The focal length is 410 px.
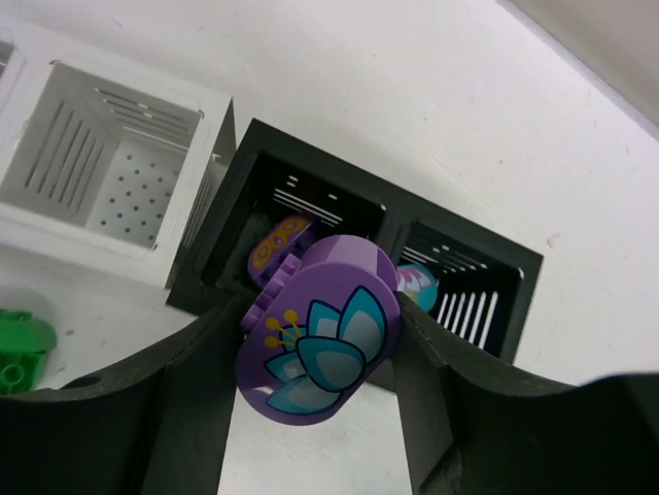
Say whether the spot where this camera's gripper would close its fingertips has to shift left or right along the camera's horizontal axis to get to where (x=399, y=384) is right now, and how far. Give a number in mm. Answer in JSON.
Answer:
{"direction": "right", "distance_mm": 26}

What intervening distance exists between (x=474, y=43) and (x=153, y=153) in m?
0.327

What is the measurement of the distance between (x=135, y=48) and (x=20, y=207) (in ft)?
0.639

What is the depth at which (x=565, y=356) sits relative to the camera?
38.6 centimetres

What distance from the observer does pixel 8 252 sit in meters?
0.298

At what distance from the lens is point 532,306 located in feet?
1.263

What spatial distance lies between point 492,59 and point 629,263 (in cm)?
25.3

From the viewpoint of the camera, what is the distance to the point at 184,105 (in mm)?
208

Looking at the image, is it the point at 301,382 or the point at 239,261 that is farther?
the point at 239,261

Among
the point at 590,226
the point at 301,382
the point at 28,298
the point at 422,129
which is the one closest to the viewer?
the point at 301,382

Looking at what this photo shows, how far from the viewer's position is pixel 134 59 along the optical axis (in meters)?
0.334

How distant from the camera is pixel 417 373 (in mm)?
100

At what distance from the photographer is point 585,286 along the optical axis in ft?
1.314

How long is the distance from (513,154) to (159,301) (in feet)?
1.158

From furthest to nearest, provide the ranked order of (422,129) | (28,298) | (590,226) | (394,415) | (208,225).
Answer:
(590,226), (422,129), (394,415), (28,298), (208,225)

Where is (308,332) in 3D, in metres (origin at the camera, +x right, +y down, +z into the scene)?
(-0.007, 0.025, 0.125)

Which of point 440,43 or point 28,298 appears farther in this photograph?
point 440,43

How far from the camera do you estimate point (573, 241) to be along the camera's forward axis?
404mm

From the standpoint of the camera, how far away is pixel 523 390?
6.2 cm

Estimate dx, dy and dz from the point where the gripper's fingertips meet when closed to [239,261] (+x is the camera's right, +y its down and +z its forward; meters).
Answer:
(-0.065, -0.011, 0.161)

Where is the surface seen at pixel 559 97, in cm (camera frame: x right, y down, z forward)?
(24.0, -16.1, 42.3)

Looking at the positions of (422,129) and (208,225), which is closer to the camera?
(208,225)

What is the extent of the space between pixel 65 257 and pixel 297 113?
230mm

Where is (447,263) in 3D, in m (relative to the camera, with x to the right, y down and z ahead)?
(0.080, 0.009, 0.281)

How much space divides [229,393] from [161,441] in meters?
0.049

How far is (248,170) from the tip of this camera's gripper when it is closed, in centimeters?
9.5

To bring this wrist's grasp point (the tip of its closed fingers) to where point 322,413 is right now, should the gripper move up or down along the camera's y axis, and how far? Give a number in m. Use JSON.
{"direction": "down", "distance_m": 0.035}
